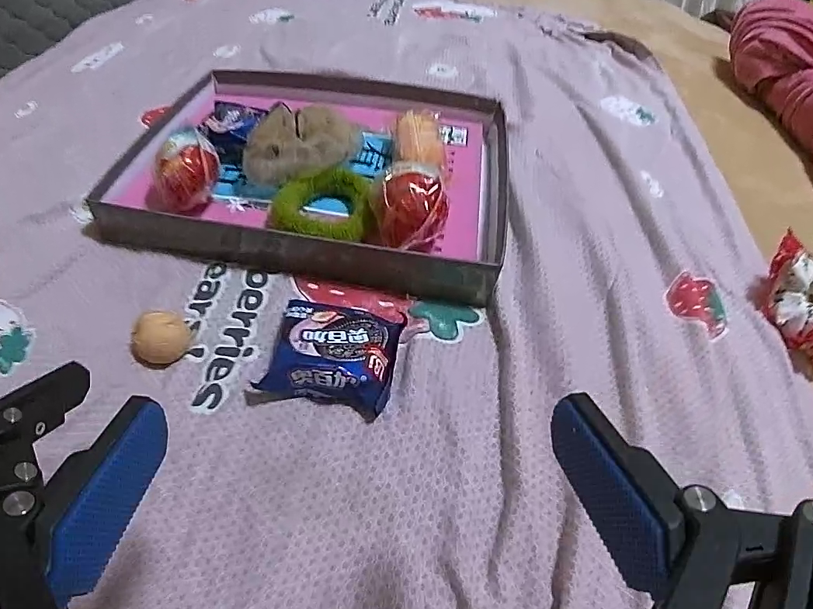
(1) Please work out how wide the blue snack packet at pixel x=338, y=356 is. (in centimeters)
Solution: 6.1 cm, roughly.
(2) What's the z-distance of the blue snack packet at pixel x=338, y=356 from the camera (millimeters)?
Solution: Depth: 232 mm.
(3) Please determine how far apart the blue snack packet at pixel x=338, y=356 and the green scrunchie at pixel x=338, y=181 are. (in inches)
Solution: approx 6.4 in
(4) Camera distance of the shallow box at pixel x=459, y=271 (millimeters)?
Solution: Close to 283 mm.
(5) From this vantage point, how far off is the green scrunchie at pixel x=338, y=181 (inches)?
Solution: About 13.9 in.
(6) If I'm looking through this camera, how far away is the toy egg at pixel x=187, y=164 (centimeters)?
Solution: I'd say 32.1 cm.
